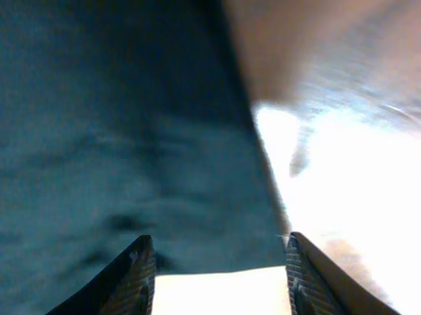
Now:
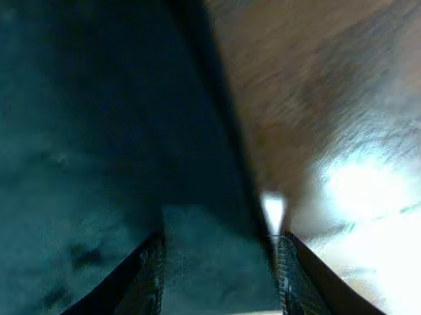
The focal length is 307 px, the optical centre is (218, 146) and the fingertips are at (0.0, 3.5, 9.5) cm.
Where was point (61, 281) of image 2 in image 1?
[98, 246]
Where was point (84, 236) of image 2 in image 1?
[119, 207]
